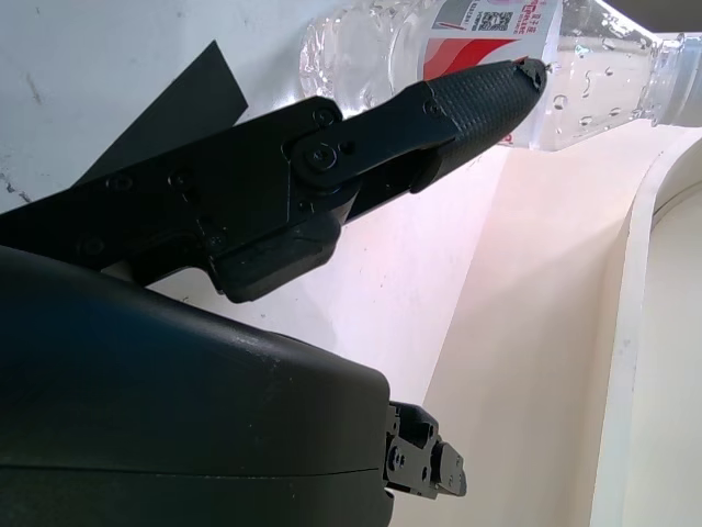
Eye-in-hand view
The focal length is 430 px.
1. What's the length of the vector from the surface at (168, 130) to the surface at (125, 125)? Use millimeters. Number only.
15
2. Would the surface at (168, 130) be farther from the viewpoint than the surface at (0, 368)?
yes
3. How far from the camera would you say the surface at (125, 125) is? Use millimeters. Number only.
134
